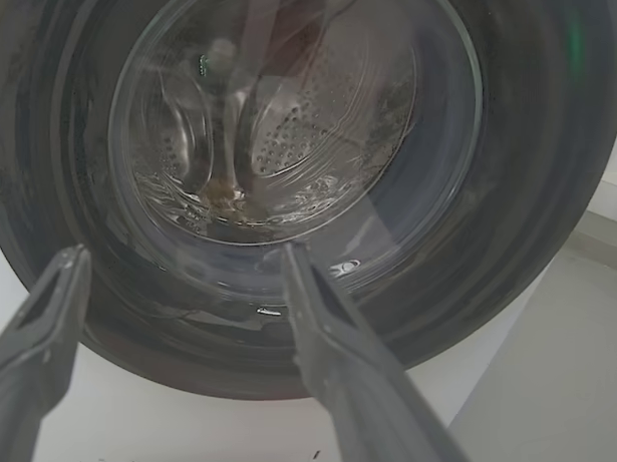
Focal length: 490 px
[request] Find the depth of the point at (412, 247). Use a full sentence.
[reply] From the lens, the point at (412, 247) is about 18.7 in away.
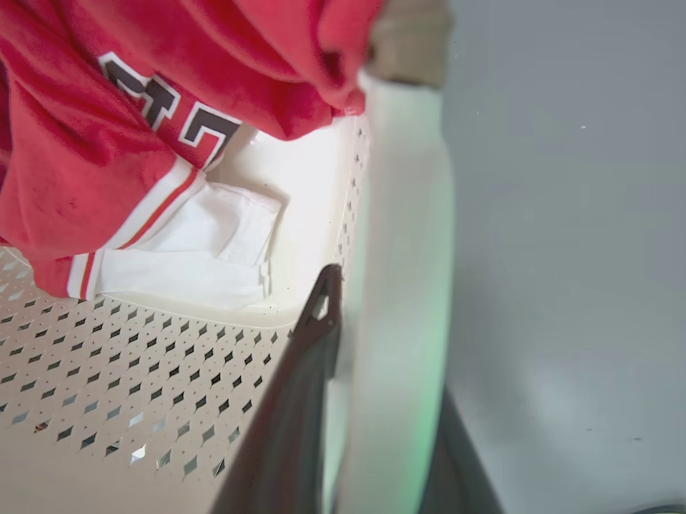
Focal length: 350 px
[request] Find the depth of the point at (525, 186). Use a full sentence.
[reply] From the lens, the point at (525, 186) is about 14.6 in away.
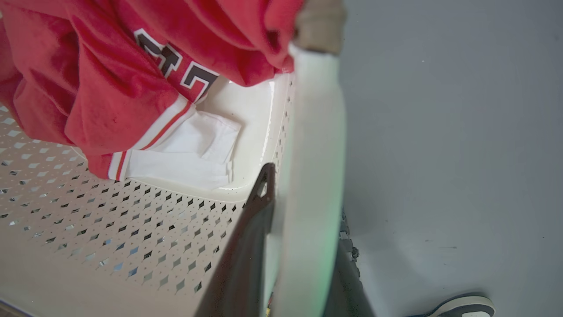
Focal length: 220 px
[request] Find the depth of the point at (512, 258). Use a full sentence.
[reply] From the lens, the point at (512, 258) is about 18.7 in away.
